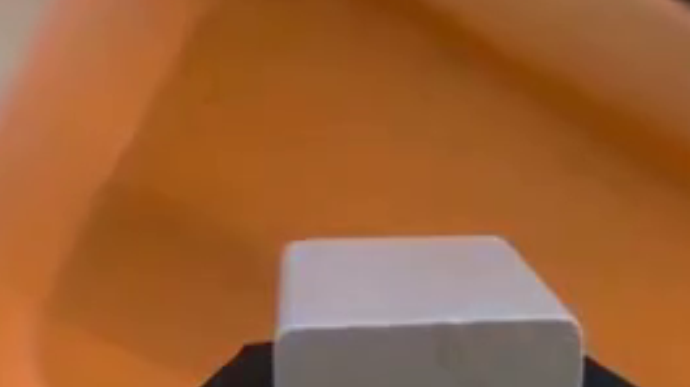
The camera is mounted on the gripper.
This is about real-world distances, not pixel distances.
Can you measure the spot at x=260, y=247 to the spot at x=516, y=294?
Looks like 10.5 cm.
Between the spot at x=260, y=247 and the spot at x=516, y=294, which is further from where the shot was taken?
It's the spot at x=260, y=247.
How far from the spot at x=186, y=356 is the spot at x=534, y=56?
Looks like 9.9 cm.
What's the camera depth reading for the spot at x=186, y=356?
The spot at x=186, y=356 sits about 18.7 cm away.
